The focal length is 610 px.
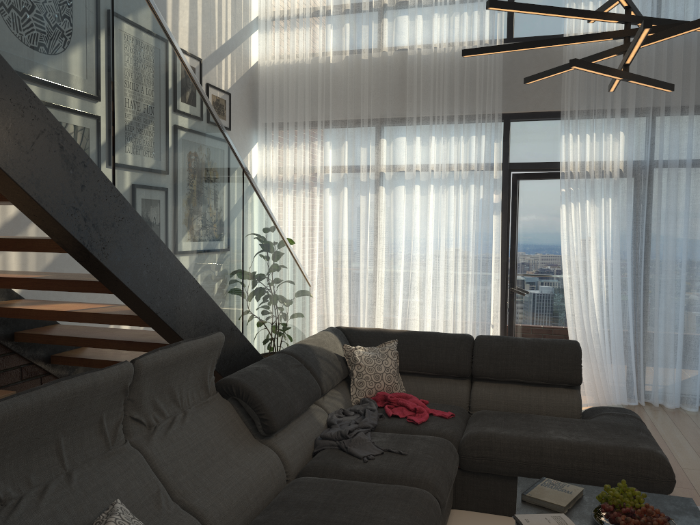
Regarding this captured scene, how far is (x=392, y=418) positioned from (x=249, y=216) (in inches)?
53.5

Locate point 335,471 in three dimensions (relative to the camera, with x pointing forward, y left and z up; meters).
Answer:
(2.63, 0.06, -0.91)

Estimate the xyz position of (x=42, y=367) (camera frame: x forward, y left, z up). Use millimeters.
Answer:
(3430, 1739, -594)

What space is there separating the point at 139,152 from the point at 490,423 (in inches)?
87.5

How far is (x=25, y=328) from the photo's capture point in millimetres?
3305

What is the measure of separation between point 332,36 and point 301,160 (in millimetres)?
1166

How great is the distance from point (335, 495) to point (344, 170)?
385 cm

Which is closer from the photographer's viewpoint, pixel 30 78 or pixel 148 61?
pixel 30 78

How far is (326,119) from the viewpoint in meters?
5.78

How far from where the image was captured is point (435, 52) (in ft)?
18.1

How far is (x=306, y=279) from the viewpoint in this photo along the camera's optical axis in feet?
13.8

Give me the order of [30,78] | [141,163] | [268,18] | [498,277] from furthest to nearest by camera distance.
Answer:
[268,18] > [498,277] > [141,163] > [30,78]

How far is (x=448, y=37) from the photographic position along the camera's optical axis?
5326 mm

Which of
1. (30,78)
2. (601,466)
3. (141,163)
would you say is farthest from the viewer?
(601,466)

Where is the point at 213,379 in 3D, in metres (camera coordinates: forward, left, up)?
(2.68, 0.60, -0.52)

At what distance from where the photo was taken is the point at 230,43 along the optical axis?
5439 millimetres

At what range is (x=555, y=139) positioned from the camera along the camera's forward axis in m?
5.40

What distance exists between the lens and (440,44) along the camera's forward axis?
5.36 metres

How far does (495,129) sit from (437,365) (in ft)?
7.90

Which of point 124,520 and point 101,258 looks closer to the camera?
point 124,520

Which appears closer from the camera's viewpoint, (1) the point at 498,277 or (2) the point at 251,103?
(1) the point at 498,277

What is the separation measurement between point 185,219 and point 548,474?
211cm

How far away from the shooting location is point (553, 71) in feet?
8.15
